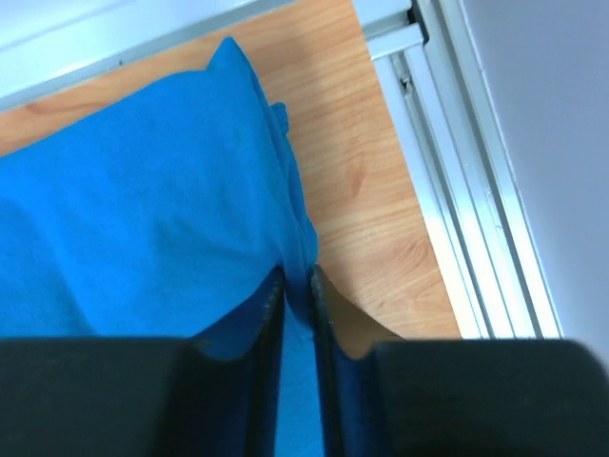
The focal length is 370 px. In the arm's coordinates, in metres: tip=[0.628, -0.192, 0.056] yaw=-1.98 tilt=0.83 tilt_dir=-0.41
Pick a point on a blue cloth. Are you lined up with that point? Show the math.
Blue cloth: at (147, 218)
Where the gripper would land if lowered vertically: (297, 277)
Error right in the picture ≈ -0.065 m
Error up in the picture ≈ 0.023 m
Picture right, in the arm's axes = (cos(yaw), sin(yaw)) = (cos(-1.98), sin(-1.98)) = (-0.398, -0.917)
Picture up, in the arm's axes = (-sin(yaw), cos(yaw)) = (0.917, -0.398)
Move = error right * picture right + error up * picture up = -0.065 * (-0.398, -0.917) + 0.023 * (0.917, -0.398) = (0.047, 0.050) m
New position = tip + move = (0.628, -0.192) + (0.047, 0.050) = (0.675, -0.142) m
Length of the move = sqrt(0.047^2 + 0.050^2) = 0.069 m
Lined up (within 0.02 m)? 0.069 >= 0.02, so no
